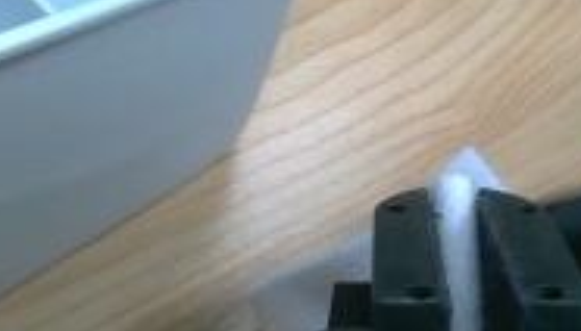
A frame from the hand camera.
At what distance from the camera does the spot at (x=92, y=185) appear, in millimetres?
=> roughly 137 mm
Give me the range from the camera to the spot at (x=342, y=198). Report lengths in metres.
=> roughly 0.189 m
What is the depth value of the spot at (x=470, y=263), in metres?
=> roughly 0.101 m
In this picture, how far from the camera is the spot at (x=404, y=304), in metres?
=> roughly 0.074 m
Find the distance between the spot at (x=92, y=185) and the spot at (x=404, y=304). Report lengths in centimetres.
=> roughly 8.1 cm
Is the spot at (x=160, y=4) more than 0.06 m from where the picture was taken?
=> yep
